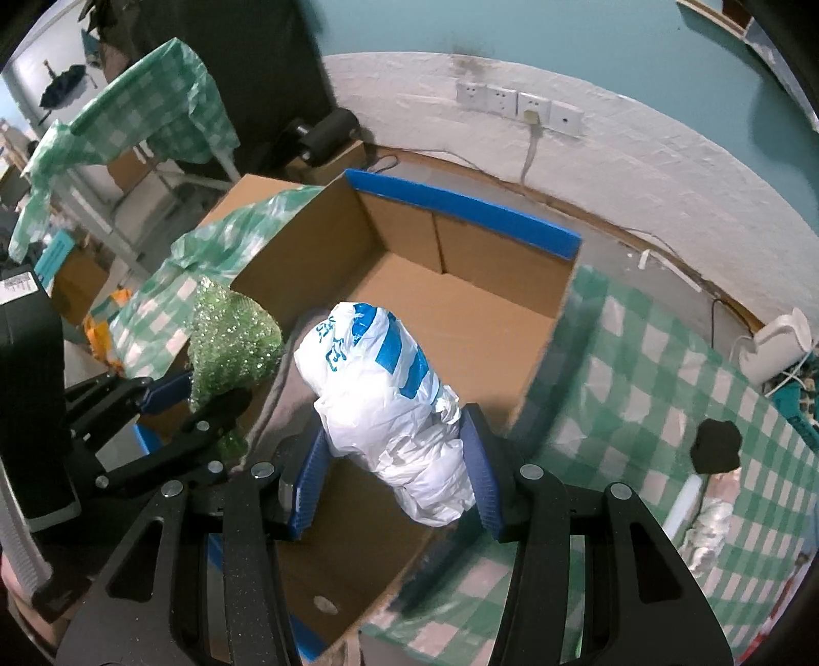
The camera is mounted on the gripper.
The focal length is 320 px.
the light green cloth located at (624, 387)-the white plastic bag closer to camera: the white plastic bag
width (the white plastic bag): 43 mm
